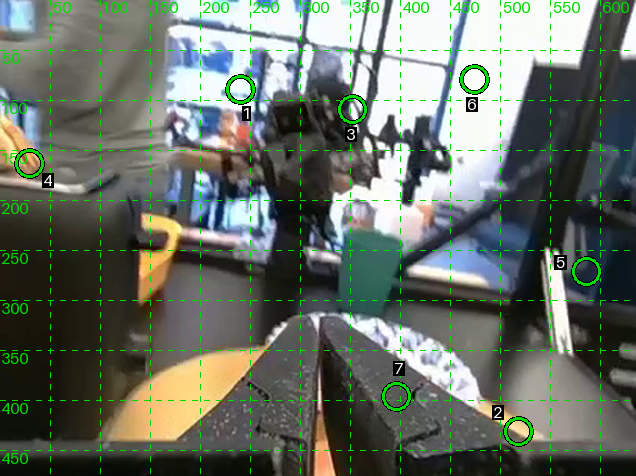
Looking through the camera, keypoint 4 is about 34 cm away.
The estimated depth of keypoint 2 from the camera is 47 cm.
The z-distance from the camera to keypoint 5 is 363 cm.
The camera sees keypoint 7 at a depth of 7 cm.
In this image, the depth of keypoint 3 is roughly 66 cm.
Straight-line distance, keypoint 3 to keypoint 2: 41 cm.
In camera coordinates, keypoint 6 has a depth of 388 cm.
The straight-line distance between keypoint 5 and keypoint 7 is 399 cm.
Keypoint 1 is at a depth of 423 cm.
